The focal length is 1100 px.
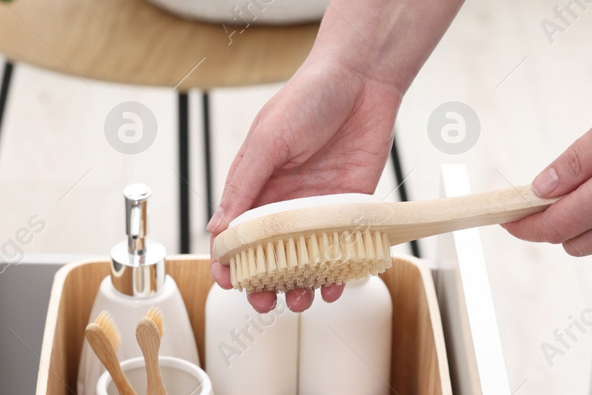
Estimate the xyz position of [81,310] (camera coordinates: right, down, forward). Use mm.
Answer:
(-139, 74, 715)

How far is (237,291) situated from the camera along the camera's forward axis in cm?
66

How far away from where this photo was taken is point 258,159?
25.4 inches

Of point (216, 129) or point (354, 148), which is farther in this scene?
point (216, 129)

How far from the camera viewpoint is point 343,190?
2.34ft

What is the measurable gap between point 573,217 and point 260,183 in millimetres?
180

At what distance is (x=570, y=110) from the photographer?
87.8 inches

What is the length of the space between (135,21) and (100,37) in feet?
0.18

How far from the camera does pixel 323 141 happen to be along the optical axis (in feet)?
2.27

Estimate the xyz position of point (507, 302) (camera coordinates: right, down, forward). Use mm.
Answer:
(329, 164, 1712)

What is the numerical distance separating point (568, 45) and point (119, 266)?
199 centimetres

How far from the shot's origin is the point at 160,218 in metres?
1.84

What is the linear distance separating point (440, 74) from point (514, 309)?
2.47ft

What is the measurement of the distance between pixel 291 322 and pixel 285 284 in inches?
4.2

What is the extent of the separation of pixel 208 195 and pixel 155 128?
72 centimetres

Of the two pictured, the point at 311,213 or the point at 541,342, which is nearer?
the point at 311,213

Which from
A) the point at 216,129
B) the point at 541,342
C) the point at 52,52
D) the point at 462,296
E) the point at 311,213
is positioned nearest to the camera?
the point at 311,213

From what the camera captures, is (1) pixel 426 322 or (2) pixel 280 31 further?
(2) pixel 280 31

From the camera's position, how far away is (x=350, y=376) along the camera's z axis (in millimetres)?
684

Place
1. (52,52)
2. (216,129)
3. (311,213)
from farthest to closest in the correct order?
(216,129)
(52,52)
(311,213)

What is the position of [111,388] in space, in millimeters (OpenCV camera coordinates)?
(-106, 110, 627)

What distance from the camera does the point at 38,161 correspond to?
2055 millimetres

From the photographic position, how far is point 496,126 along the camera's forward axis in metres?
2.16
